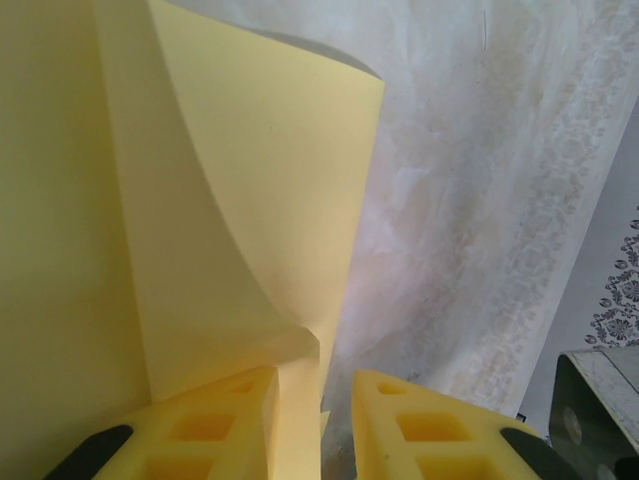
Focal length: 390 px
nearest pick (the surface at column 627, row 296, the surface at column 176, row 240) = The surface at column 176, row 240
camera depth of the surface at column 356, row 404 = 8.6 centimeters
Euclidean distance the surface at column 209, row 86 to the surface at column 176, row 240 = 2.7 centimeters
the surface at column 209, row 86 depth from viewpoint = 6.4 centimeters
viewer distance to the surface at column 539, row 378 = 62.8 centimeters
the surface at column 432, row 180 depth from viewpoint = 14.0 centimeters
